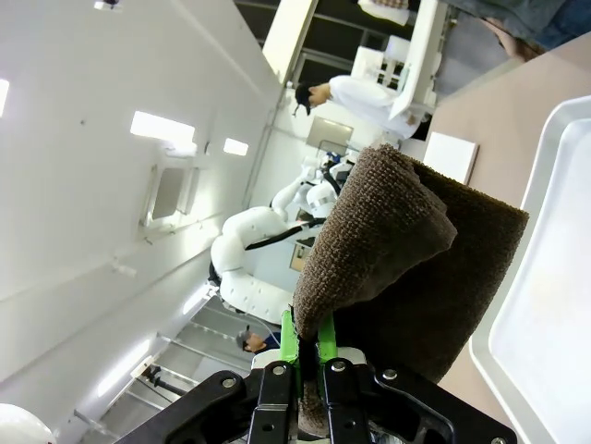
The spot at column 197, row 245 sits 4.25 m from the camera.
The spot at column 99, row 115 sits 1.86 m from the camera.
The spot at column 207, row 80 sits 3.14 m from the camera.
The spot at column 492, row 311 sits 0.39 m from the camera.
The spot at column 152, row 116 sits 2.48 m from the camera.
